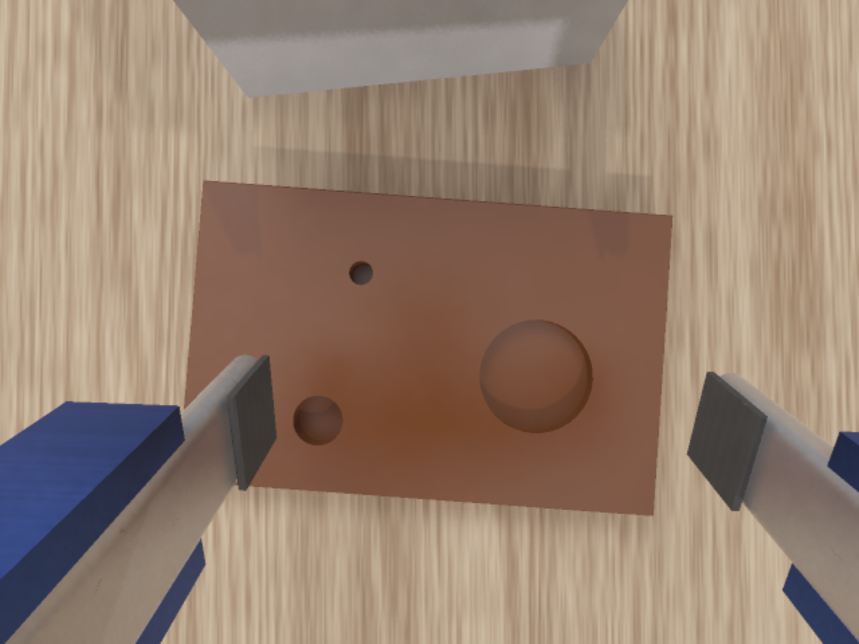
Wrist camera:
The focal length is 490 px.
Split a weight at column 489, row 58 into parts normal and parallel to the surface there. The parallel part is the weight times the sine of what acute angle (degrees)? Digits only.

90

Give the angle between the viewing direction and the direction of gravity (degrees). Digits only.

1

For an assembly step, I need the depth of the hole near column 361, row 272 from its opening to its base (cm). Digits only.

1

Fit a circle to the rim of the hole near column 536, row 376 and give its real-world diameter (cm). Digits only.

3

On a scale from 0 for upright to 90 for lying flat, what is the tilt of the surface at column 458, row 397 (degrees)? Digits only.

90

